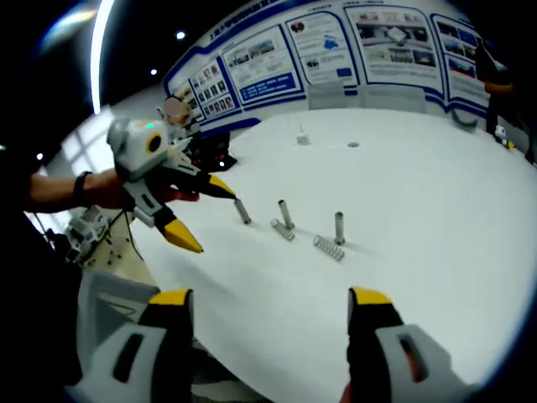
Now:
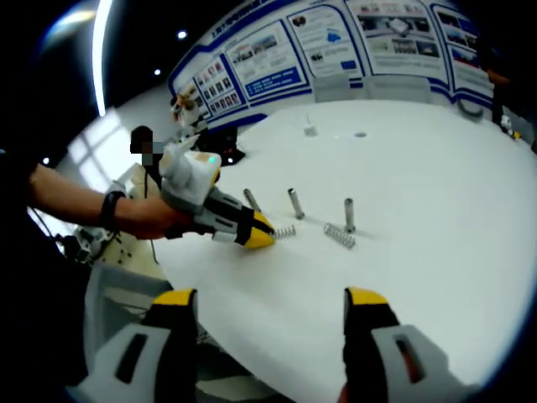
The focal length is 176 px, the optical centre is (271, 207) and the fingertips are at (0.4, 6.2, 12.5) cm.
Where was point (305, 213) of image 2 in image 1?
[295, 225]
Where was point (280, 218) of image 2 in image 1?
[270, 229]
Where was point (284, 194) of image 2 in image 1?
[274, 205]
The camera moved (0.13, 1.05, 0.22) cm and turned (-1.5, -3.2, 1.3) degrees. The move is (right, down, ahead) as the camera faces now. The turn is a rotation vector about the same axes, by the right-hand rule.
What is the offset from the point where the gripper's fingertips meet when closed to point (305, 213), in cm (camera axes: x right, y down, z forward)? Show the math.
Match in image 1: (295, 225)
Lens distortion: small
Without the rotation = (295, 225) rotated by (1.5, 3.2, -1.3) degrees = (305, 220)
Parallax in y = 220 − 213 = 7 px, too small to triangulate
Estimated depth ≈ 30.6 cm
Right of the camera ≈ 6.1 cm
Down from the camera ≈ 1.0 cm
From the fingertips = (right, down, depth) − fingertips = (6.1, 1.0, 30.6) − (0.4, 6.2, 12.5) = (5.7, -5.2, 18.1) cm
Between the fingers? no
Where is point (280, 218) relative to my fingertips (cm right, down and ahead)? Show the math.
Match in image 1: (270, 229)
Lens distortion: small
Without the rotation = (270, 229) rotated by (1.5, 3.2, -1.3) degrees = (280, 224)
Parallax in y = 224 − 218 = 6 px, too small to triangulate
Estimated depth ≈ 31.9 cm
Right of the camera = (x − centre x) × depth / focal length = (280 − 271) × 31.9 / 176 = 1.6 cm
Down from the camera = (y − centre y) × depth / focal length = (218 − 207) × 31.9 / 176 = 2.0 cm
From the fingertips = (right, down, depth) − fingertips = (1.6, 2.0, 31.9) − (0.4, 6.2, 12.5) = (1.2, -4.2, 19.4) cm
Between the fingers? no
